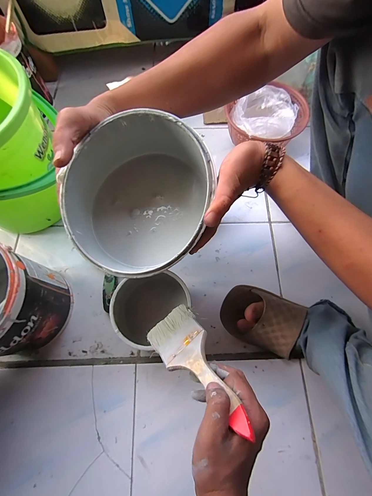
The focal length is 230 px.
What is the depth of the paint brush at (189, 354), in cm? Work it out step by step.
Opposite edges: (167, 315), (253, 442)
True span parallel to the image plane ≈ 18.9 cm
Span in the image = √((253 − 167)² + (442 − 315)²) = 153 px
Distance = focal length × true span / span in the image = 230 × 18.9 / 153 = 28.4 cm
